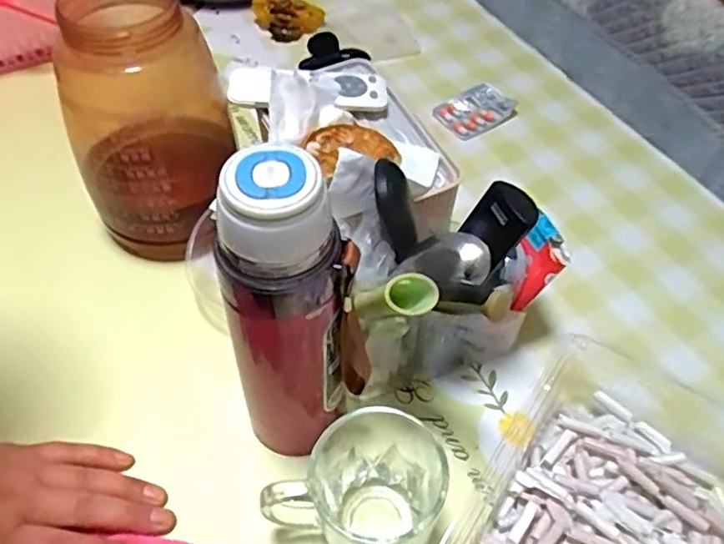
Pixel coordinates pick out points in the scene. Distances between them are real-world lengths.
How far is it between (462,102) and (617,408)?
1.221ft

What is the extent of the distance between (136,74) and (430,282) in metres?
0.273

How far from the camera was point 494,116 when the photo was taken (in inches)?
26.20

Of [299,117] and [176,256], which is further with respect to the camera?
[176,256]

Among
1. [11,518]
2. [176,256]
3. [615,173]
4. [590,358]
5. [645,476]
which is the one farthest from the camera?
[615,173]

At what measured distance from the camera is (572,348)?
0.436 m

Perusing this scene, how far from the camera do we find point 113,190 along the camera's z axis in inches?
18.57

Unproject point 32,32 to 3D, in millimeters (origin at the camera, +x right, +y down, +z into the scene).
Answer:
(-355, -258, 680)

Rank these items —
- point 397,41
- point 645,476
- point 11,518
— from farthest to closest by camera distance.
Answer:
point 397,41 > point 645,476 > point 11,518

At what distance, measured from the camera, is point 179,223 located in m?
0.494

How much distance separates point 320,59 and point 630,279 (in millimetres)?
380

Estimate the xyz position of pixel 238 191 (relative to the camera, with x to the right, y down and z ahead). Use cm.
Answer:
(-5.2, -3.4, 26.8)

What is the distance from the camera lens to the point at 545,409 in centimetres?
45.5

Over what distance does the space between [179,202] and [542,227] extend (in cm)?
27.5

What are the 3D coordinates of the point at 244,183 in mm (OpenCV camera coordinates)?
(-50, -38, 269)

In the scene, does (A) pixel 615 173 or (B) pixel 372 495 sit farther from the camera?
(A) pixel 615 173

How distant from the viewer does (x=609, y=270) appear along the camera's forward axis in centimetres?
54.8

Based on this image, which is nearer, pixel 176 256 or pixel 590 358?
pixel 590 358

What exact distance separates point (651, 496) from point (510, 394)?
0.366 ft

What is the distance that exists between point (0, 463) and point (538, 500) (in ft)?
1.099

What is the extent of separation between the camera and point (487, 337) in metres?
0.488

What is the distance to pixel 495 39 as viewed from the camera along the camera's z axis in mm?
746

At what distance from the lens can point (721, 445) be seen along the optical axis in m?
0.430
